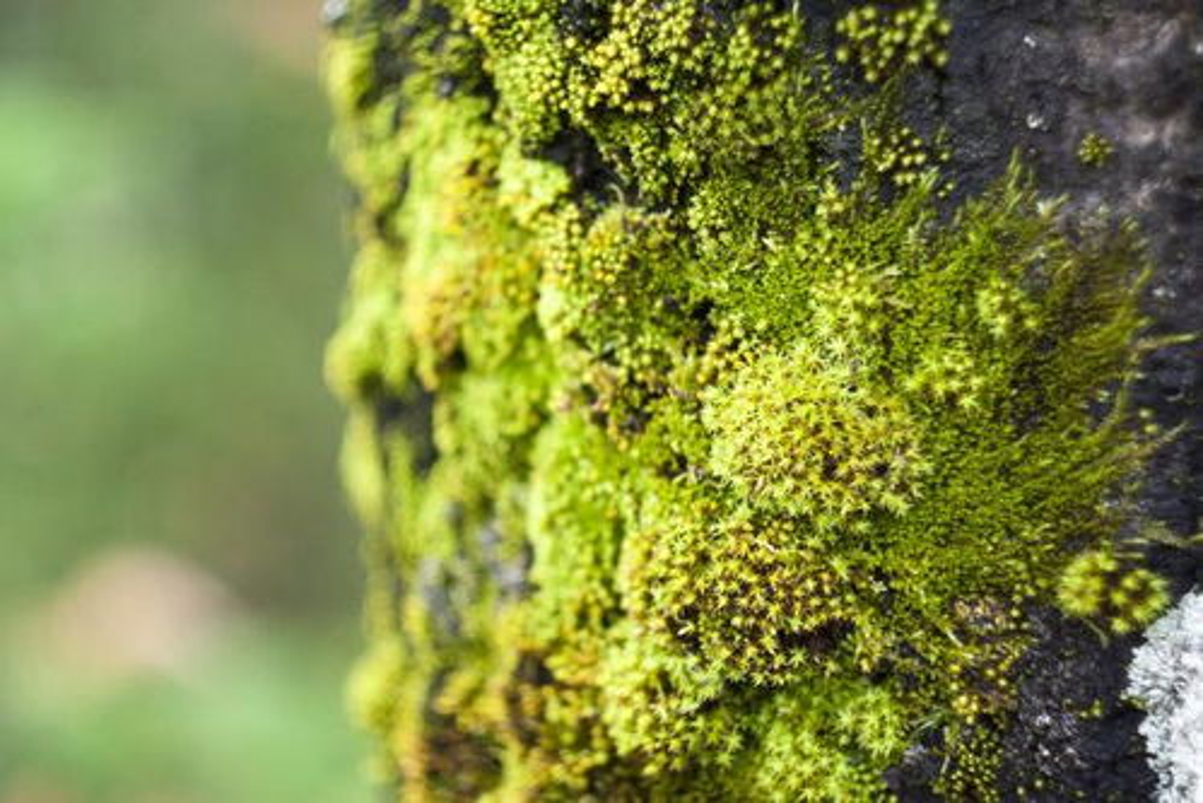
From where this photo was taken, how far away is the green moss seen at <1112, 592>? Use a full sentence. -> The estimated depth of the green moss seen at <1112, 592> from the camera is 192mm.
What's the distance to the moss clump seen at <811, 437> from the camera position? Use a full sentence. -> The distance from the camera to the moss clump seen at <811, 437> comes out to 200mm.
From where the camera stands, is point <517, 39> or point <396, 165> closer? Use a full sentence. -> Measured from the camera, the closer of point <517, 39> and point <396, 165> is point <517, 39>.
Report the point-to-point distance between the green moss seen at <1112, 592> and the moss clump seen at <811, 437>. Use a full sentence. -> The green moss seen at <1112, 592> and the moss clump seen at <811, 437> sit about 44mm from each other.
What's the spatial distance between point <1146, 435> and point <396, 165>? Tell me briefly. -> Point <1146, 435> and point <396, 165> are 130mm apart.
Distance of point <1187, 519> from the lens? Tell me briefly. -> The camera depth at point <1187, 519> is 189mm.
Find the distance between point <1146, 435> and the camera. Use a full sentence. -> From where the picture was taken, point <1146, 435> is about 190mm away.
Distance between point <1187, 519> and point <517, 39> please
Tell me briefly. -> The real-world distance between point <1187, 519> and point <517, 39> is approximately 115mm.
